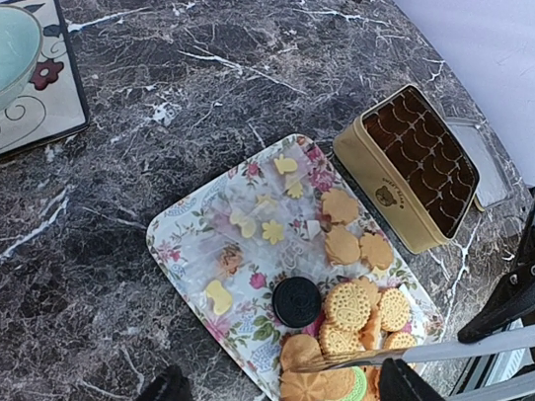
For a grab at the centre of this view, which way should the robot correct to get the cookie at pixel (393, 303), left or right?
right
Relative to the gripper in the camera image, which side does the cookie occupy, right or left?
right
